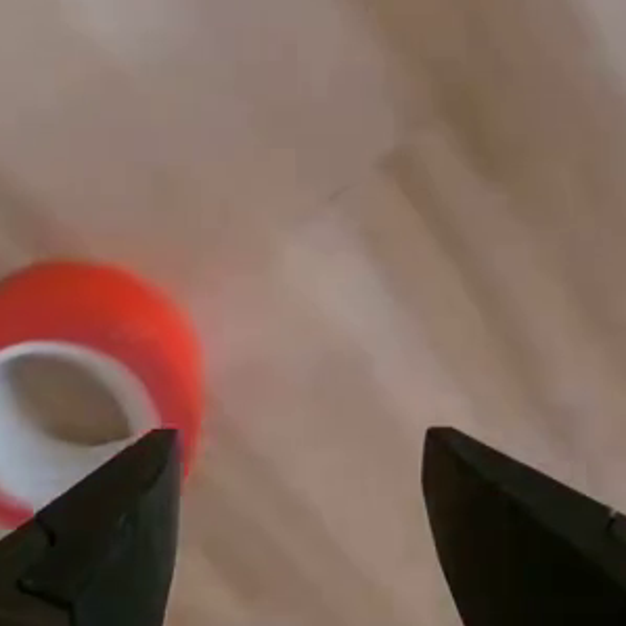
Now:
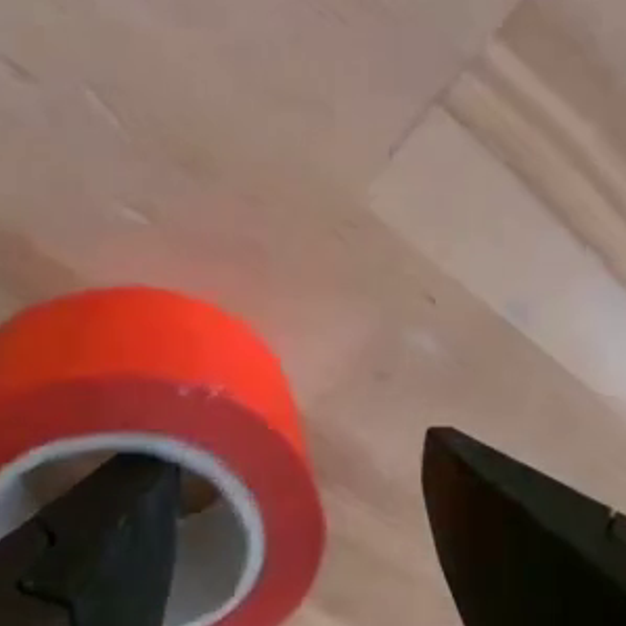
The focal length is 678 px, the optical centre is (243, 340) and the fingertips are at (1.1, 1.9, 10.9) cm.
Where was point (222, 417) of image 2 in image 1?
[149, 355]
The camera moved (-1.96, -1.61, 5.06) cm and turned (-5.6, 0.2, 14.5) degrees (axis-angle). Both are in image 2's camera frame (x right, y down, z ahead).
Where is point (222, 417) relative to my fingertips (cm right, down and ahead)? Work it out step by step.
In image 1: (149, 355)
Lens distortion: small
Corrected for the turn = (149, 355) rotated by (5.6, -0.2, -14.5) degrees = (145, 313)
Parallax in y = 313 - 417 = -104 px
Pixels from centre = 313 - 340 = -27 px
Depth = (focal length * move down - pixels from centre * move ahead) / parallax = (678 * (-1.61) - (-27) * 5.06) / (-104) = (-1091.58 - (-136.62)) / (-104) = -954.96 / (-104) = 9.2 cm
Right of the camera = (x - centre x) * depth / focal length = (222 - 243) * 9.2 / 678 = -0.3 cm
Down from the camera = (y - centre y) * depth / focal length = (417 - 340) * 9.2 / 678 = 1.0 cm
Offset = (right, down, depth) - fingertips = (-0.3, 1.0, 9.2) - (1.1, 1.9, 10.9) = (-1.4, -0.9, -1.7) cm
Between the fingers? maybe
